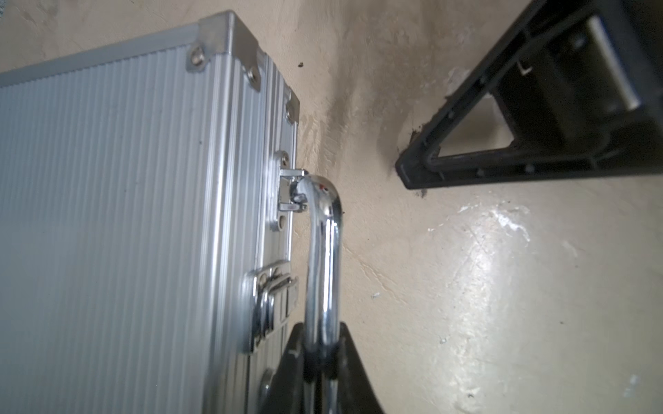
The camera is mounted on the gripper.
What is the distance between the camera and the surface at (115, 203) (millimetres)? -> 96 mm
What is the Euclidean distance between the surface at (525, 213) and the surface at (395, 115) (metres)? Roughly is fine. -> 0.11 m
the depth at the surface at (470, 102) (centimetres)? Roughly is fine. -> 10 cm
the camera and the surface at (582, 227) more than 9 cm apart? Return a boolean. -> true
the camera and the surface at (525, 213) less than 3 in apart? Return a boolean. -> false
